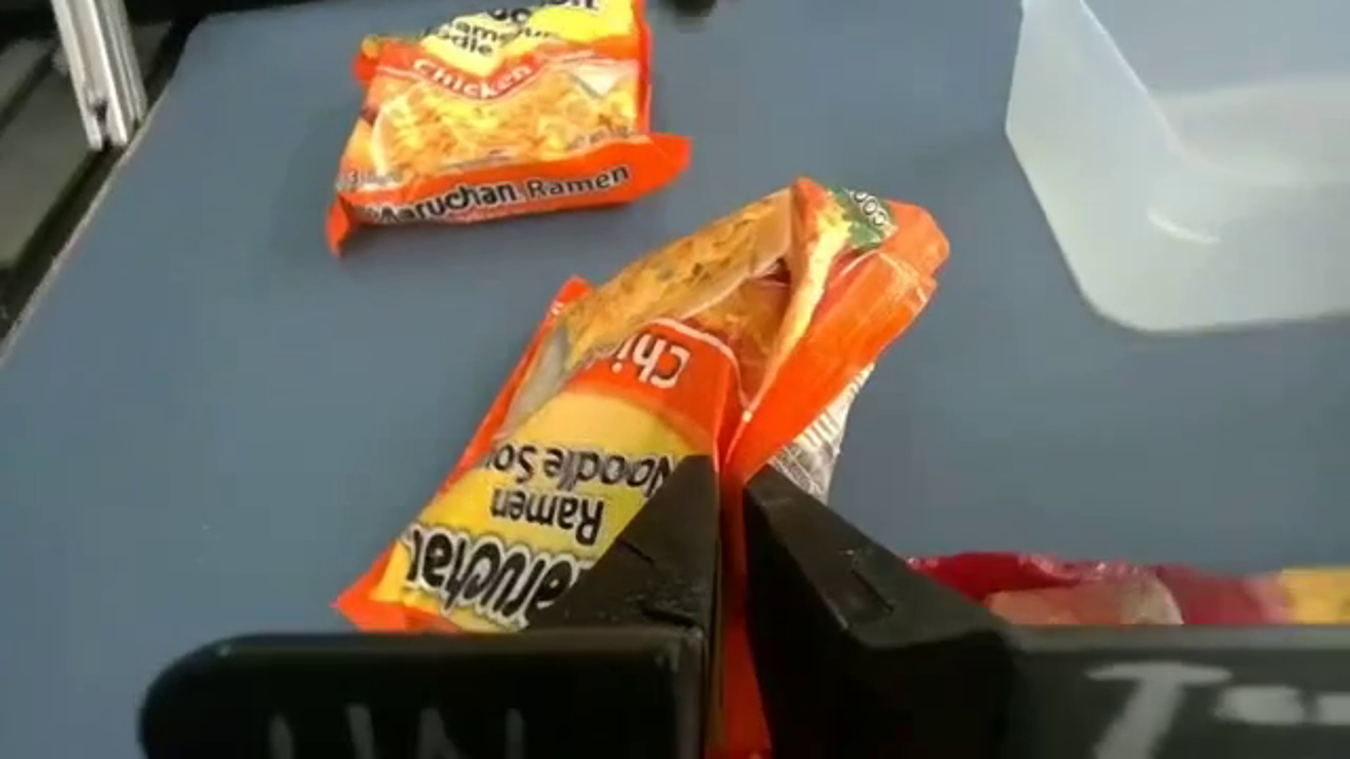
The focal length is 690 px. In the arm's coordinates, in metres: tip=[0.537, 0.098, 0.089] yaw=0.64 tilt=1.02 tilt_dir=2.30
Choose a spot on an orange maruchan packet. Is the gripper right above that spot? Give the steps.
Orange maruchan packet: pixel (503, 125)
Where the gripper would land: (755, 640)
Offset right in the picture: about -0.075 m
Offset up in the picture: about 0.164 m
Picture right, in the arm's axes = (cos(yaw), sin(yaw)) = (cos(0.64), sin(0.64)) = (0.802, 0.597)
Picture up, in the arm's axes = (-sin(yaw), cos(yaw)) = (-0.597, 0.802)
Move = offset right * picture right + offset up * picture up = -0.075 * (0.802, 0.597) + 0.164 * (-0.597, 0.802) = (-0.158, 0.087) m
Goal = tip + move = (0.537, 0.098) + (-0.158, 0.087) = (0.379, 0.185) m
Length of the move = sqrt((-0.158)^2 + 0.087^2) = 0.180 m
Lined up (within 0.02 m)? 0.180 >= 0.02, so no
